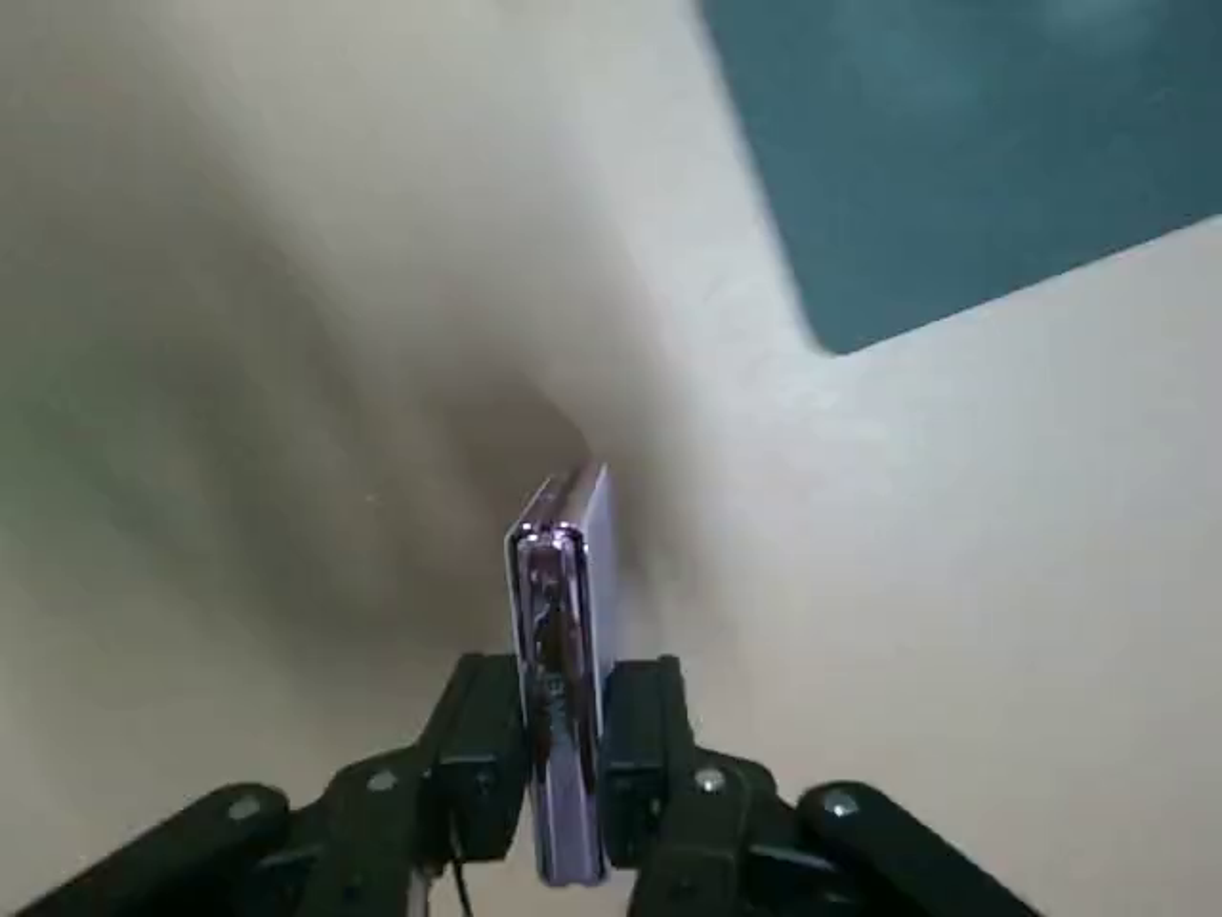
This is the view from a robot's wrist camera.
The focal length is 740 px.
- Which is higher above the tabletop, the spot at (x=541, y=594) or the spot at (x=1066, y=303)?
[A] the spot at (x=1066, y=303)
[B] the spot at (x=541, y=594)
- [B] the spot at (x=541, y=594)
